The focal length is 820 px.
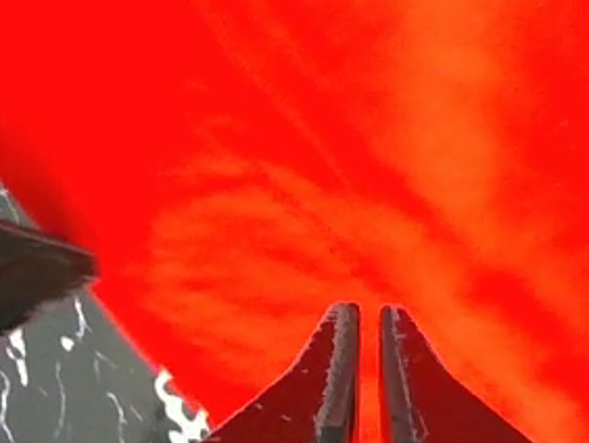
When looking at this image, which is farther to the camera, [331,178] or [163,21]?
[163,21]

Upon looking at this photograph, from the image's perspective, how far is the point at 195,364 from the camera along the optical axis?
1.129ft

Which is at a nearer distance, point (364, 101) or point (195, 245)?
point (364, 101)

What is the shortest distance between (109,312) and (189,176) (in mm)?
72

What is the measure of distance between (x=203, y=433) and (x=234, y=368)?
0.249 m

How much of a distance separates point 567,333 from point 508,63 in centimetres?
9.4

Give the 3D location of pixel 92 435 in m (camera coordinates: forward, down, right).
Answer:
(0.384, 0.098, -0.091)

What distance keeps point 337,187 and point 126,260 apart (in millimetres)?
102

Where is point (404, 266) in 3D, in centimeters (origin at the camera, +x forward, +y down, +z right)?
(29.7, 1.6, 4.0)

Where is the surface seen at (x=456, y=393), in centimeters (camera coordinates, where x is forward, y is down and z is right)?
(10.0, 2.1, 2.0)

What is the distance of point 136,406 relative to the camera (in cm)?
37.0

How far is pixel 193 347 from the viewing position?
34.3 cm

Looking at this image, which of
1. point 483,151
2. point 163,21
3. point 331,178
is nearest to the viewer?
point 483,151

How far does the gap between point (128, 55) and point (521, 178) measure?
6.54 inches

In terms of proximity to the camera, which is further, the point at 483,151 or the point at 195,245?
the point at 195,245

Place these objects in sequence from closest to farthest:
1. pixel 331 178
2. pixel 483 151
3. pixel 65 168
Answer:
pixel 483 151 < pixel 331 178 < pixel 65 168

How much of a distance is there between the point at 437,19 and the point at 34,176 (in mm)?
189

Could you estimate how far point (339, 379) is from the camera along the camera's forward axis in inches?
4.28

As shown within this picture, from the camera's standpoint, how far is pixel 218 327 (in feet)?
1.104

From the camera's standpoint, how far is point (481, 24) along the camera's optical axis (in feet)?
0.898

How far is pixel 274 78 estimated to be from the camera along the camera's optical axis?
31.3 centimetres

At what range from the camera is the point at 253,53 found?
1.036ft

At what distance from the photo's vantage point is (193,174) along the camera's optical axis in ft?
1.090
